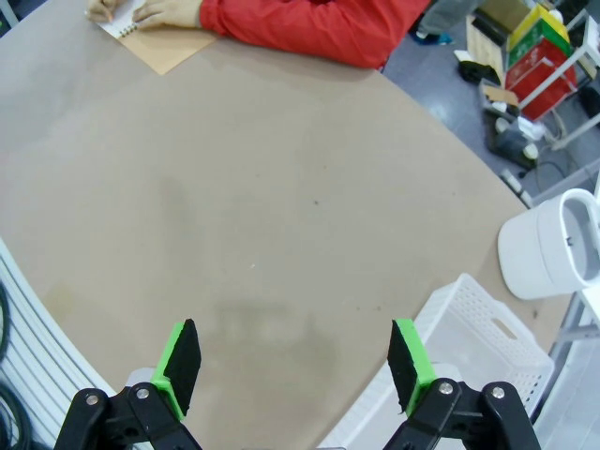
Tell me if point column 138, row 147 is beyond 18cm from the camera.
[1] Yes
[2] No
1
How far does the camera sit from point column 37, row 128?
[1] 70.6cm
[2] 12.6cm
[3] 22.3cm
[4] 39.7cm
4
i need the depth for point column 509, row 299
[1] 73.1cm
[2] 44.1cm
2
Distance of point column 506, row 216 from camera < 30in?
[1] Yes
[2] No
1
